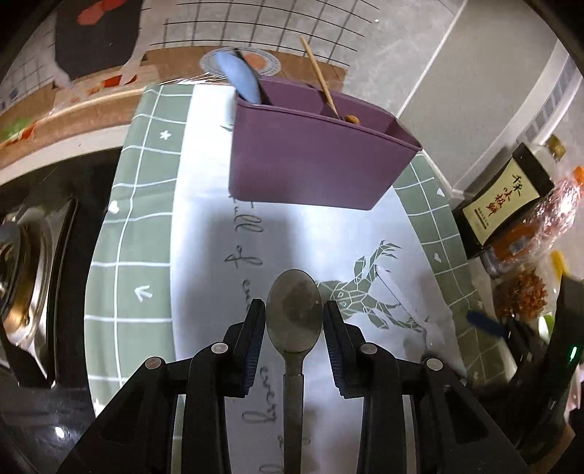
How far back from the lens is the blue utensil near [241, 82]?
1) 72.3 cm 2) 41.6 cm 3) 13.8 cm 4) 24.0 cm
3
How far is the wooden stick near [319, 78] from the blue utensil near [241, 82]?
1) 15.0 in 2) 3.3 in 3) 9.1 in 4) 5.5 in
2
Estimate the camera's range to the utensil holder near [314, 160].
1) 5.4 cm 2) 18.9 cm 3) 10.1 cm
2
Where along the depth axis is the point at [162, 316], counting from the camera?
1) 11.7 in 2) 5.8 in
2
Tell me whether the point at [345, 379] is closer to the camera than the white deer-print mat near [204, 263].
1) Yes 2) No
1
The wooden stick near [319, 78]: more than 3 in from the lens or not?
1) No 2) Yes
2
